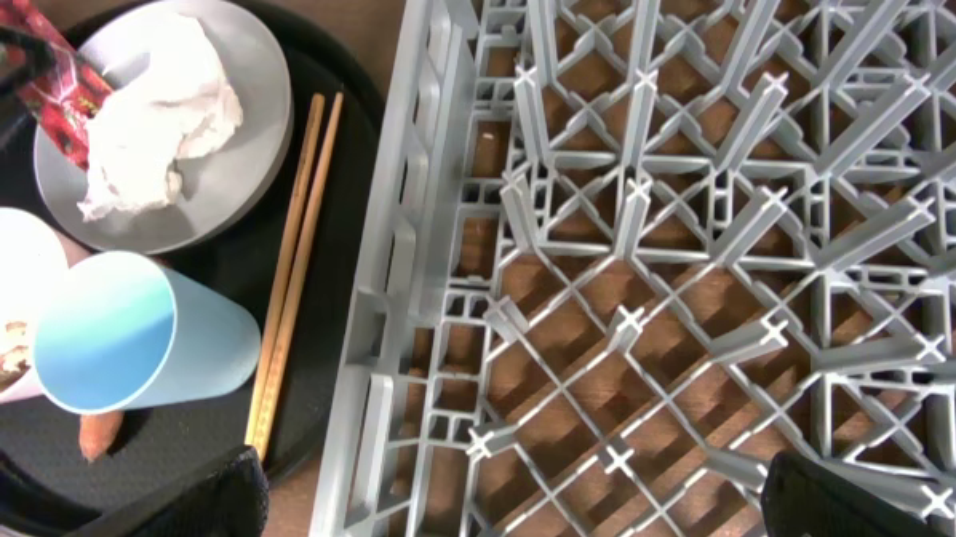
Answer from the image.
- From the jaws, how far left or right is the chopstick at (x=296, y=282)?
- About 5.3 inches left.
- Tell me the sideways offset of the cup at (x=147, y=342) relative to the end effector.
- Best guess: 8.4 inches left.
- What distance is the shallow black tray at (x=58, y=489) from the robot's fingertips?
- It's 14.9 inches.
- What depth would a depth sensor at the camera report for the chopstick at (x=296, y=282)?
- 12.8 inches.
